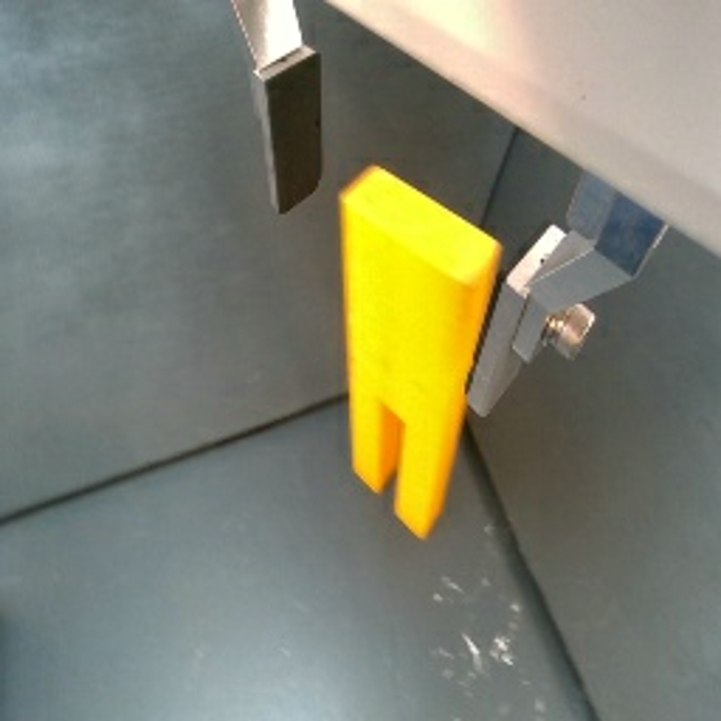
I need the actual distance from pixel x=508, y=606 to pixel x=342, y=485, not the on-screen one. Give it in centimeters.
10.4 cm
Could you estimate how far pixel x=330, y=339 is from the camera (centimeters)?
28.3 cm
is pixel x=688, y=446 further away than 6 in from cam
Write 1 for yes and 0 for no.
1
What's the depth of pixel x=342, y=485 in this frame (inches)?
10.6 in
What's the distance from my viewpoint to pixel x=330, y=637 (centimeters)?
22.8 cm
